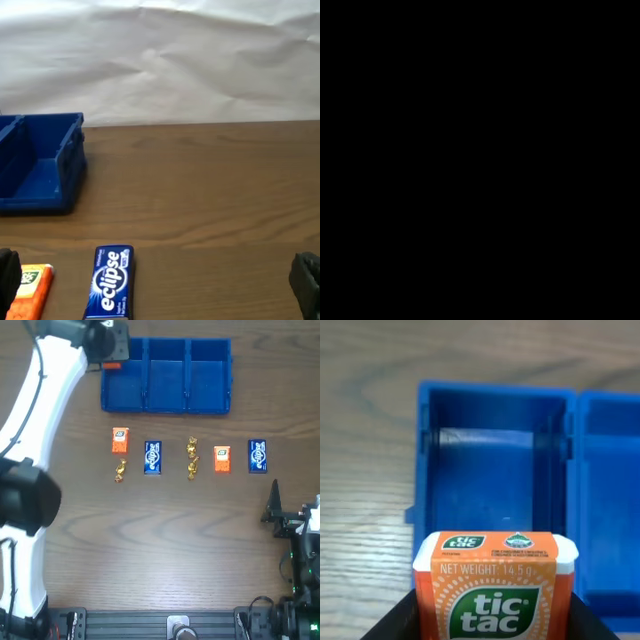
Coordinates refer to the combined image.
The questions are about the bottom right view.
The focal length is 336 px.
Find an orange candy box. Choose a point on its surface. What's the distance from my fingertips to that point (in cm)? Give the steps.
Where the fingertips would meet: pixel (487, 611), depth ≈ 9.6 cm
Orange candy box: pixel (496, 579), depth ≈ 6.9 cm
Forward = object depth - fingertip depth = 6.9 - 9.6 = -2.7 cm
Right of the fingertips ≈ 0.2 cm
Down from the fingertips ≈ -1.7 cm
Total distance = sqrt(forward^2 + right^2 + down^2) = sqrt((-2.7)^2 + 0.2^2 + (-1.7)^2) = 3.2 cm
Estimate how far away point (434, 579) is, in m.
0.069
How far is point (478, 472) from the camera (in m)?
0.281
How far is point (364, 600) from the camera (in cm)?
26.7
